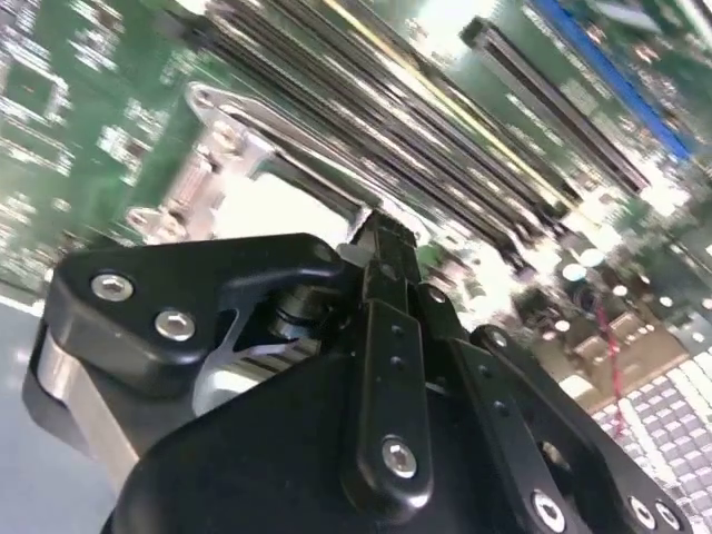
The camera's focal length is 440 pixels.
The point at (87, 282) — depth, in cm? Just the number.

7.1

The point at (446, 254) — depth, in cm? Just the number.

19.0

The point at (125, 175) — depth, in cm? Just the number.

16.0

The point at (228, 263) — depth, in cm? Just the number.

9.3

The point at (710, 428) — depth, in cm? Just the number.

24.1

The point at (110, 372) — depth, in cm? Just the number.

6.9

